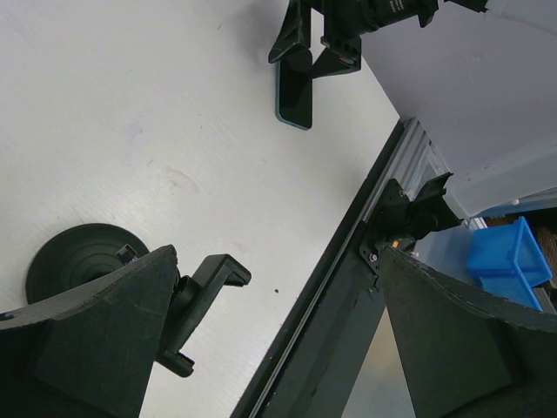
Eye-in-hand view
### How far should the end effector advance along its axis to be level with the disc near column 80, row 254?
3.6 in

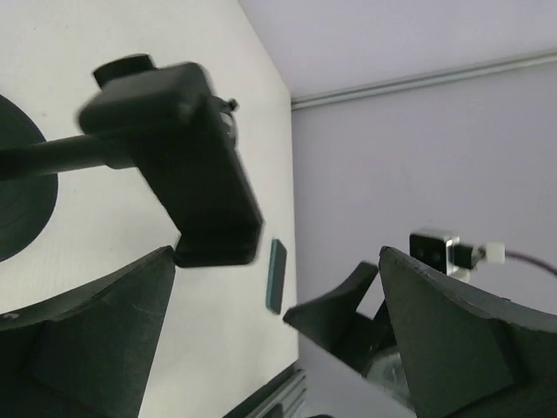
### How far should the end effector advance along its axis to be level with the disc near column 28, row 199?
2.7 in

